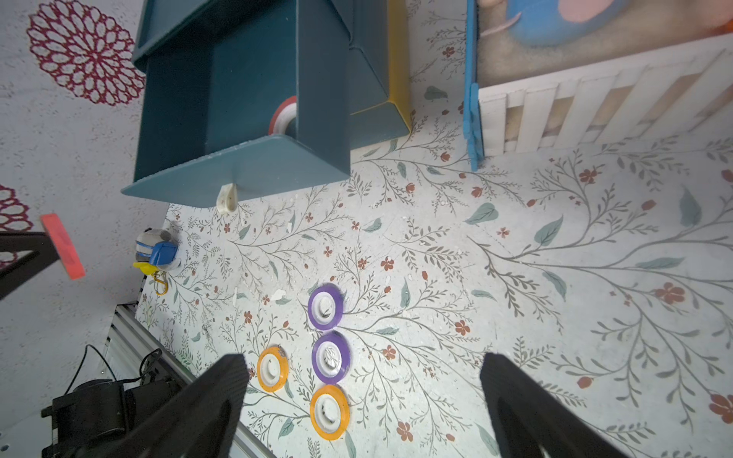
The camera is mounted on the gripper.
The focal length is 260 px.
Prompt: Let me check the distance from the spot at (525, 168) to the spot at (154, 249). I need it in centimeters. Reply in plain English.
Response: It's about 65.3 cm.

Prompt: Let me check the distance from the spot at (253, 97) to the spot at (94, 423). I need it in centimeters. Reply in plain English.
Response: It's about 45.8 cm.

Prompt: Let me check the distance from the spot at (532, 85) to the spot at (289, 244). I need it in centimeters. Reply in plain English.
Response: It's about 35.0 cm.

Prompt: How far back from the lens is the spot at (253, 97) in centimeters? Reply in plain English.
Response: I'd say 25.3 cm.

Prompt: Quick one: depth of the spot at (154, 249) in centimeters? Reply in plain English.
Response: Depth: 51.8 cm.

